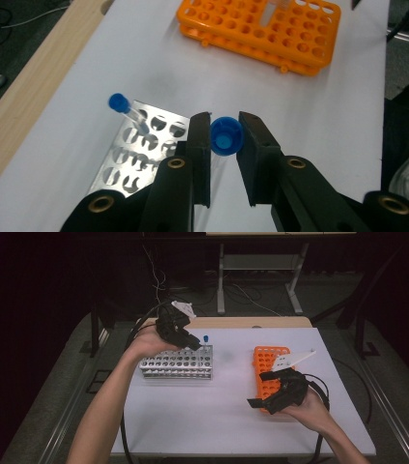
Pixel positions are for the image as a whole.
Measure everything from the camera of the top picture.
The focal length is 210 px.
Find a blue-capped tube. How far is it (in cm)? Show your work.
Position in the image: (227, 135)
Edge pixels: (227, 117), (227, 155)
Size in pixels = 155 − 117 = 38 px
Actual size ≈ 1.7 cm
Distance = focal length × actual size / size in pixels = 210 × 1.7 / 38 = 9.4 cm
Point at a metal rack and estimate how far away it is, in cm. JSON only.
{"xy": [140, 156], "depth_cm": 22.4}
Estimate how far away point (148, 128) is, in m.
0.235
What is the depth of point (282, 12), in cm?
32.7
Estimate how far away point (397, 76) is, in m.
1.099
